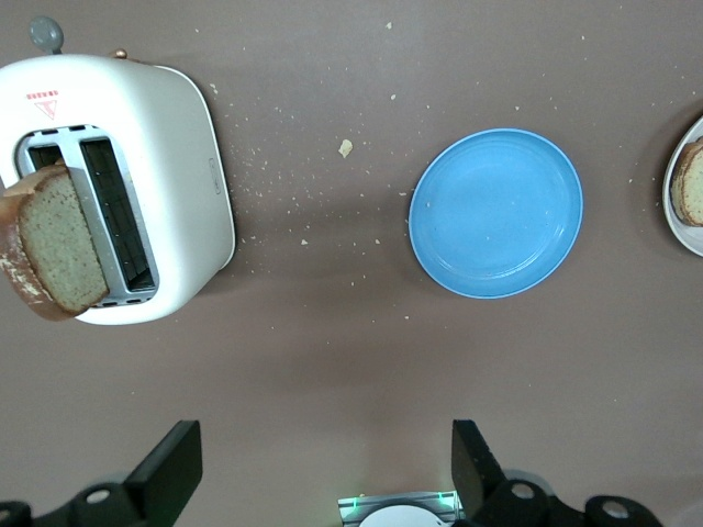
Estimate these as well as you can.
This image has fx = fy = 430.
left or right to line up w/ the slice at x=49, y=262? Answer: left
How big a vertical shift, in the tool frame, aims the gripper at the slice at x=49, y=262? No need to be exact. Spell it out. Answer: up: five centimetres
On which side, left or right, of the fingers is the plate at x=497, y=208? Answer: right
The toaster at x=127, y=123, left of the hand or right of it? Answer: left
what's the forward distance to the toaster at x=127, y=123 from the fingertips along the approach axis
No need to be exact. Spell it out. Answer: seventeen centimetres
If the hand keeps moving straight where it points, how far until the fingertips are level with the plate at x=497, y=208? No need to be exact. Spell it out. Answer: thirty-five centimetres
